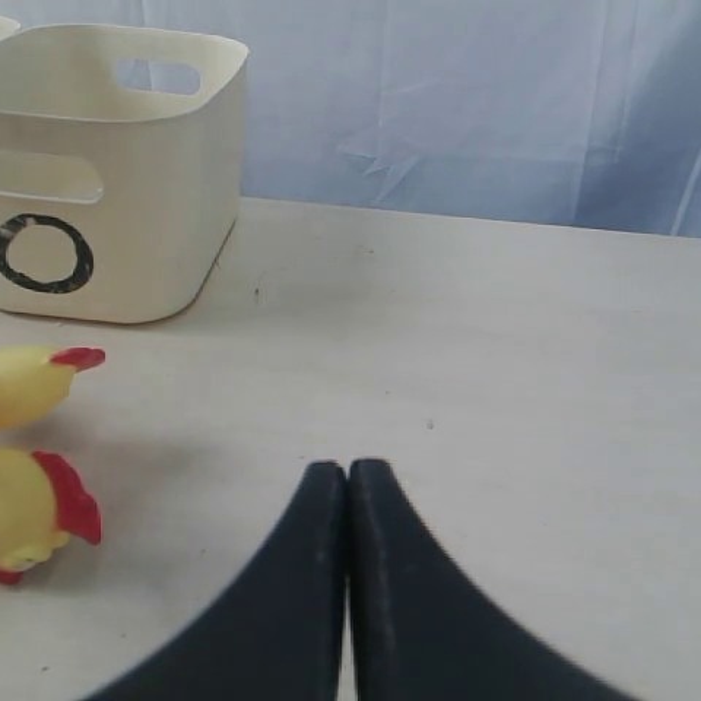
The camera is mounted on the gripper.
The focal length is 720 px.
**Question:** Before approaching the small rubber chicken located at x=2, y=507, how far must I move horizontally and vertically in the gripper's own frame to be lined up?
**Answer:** 13.8 centimetres to the left / 10.2 centimetres down

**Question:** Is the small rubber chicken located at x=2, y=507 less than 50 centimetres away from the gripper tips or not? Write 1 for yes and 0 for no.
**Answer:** 1

